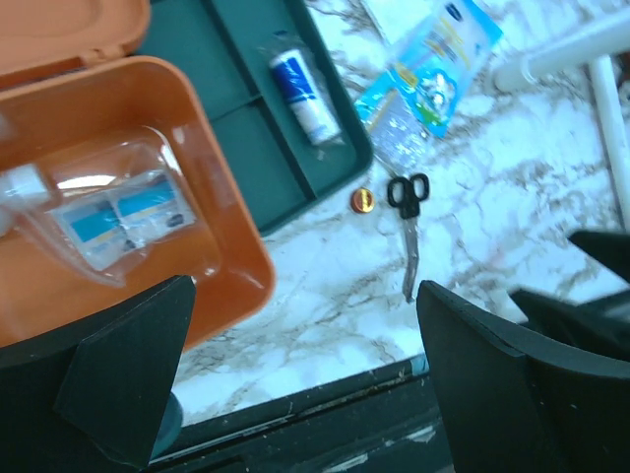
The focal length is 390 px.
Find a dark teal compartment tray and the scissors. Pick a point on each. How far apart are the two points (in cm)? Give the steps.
Dark teal compartment tray: pixel (211, 38), depth ≈ 33.5 cm
Scissors: pixel (404, 197), depth ≈ 42.3 cm
Difference across the image ≈ 22.8 cm
Depth difference = 42.3 - 33.5 = 8.8 cm
Distance = √(difference across the image² + depth difference²) = √(22.8² + 8.8²) = 24.4 cm
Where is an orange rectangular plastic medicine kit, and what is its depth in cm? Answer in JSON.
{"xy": [93, 123], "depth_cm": 26.3}
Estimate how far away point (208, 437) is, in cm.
36.0
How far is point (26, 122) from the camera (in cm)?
21.4
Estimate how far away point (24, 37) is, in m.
0.203
